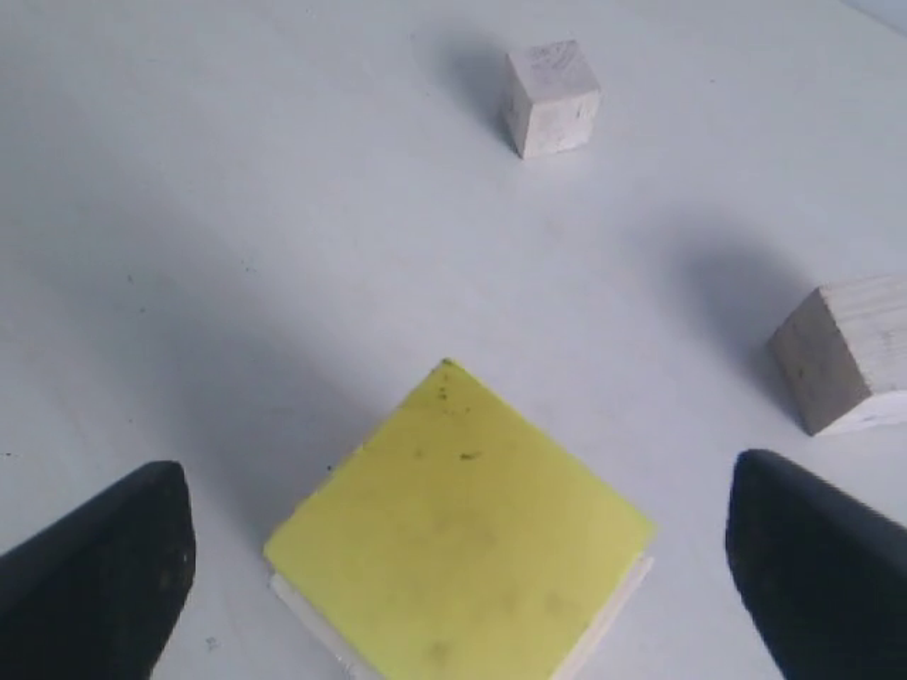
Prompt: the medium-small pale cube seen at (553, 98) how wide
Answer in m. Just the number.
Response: 0.053

